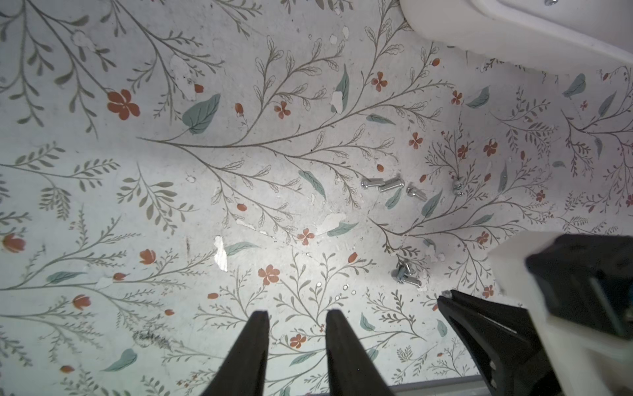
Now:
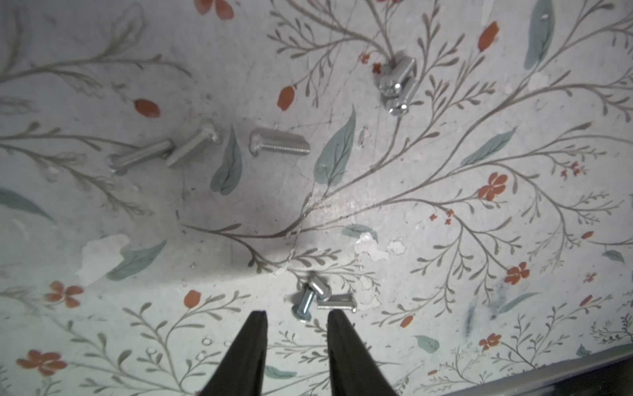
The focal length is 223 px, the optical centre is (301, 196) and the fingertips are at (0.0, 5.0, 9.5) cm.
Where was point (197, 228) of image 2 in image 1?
[372, 220]
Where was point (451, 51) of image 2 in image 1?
[476, 178]
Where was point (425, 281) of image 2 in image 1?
[449, 282]
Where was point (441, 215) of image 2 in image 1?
[462, 246]
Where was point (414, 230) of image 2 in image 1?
[450, 250]
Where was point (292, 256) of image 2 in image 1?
[400, 247]
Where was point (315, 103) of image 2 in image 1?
[431, 183]
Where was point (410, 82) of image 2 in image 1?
[462, 185]
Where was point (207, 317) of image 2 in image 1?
[353, 271]
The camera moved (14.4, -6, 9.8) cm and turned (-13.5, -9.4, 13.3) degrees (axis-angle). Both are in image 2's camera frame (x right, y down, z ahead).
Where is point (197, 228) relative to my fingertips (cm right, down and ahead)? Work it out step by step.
In image 1: (372, 220)
Lens distortion: small
Without the rotation = (372, 220) rotated by (13.5, 9.4, -13.3) degrees = (414, 144)
Shift in x = 414 − 197 = 217 px
Pixels from centre = 414 − 301 = 113 px
Depth = (focal length × move right − pixels from centre × move ahead) ÷ shift = (223 × 14.4 − 113 × 9.8) ÷ 217 = (3211.2 − 1107.4) ÷ 217 = 2103.8 ÷ 217 = 9.7 cm
Right of the camera = (x − centre x) × depth ÷ focal length = (197 − 301) × 9.7 ÷ 223 = -4.5 cm
Down from the camera = (y − centre y) × depth ÷ focal length = (228 − 196) × 9.7 ÷ 223 = 1.4 cm
Offset = (right, down, depth) − fingertips = (-4.5, 1.4, 9.7) − (0.0, 5.0, 9.5) = (-4.5, -3.6, 0.2) cm
Between the fingers? no
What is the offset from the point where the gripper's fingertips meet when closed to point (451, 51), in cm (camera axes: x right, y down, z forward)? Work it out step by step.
In image 1: (476, 178)
Lens distortion: small
Without the rotation = (476, 178) rotated by (13.5, 9.4, -13.3) degrees = (544, 59)
Shift in x = 544 − 451 = 93 px
Pixels from centre = 544 − 301 = 243 px
Depth = (focal length × move right − pixels from centre × move ahead) ÷ shift = (223 × 14.4 − 243 × 9.8) ÷ 93 = (3211.2 − 2381.4) ÷ 93 = 829.8 ÷ 93 = 8.9 cm
Right of the camera ≈ 6.1 cm
Down from the camera ≈ -5.5 cm
Offset = (right, down, depth) − fingertips = (6.1, -5.5, 8.9) − (0.0, 5.0, 9.5) = (6.1, -10.5, -0.6) cm
Between the fingers? no
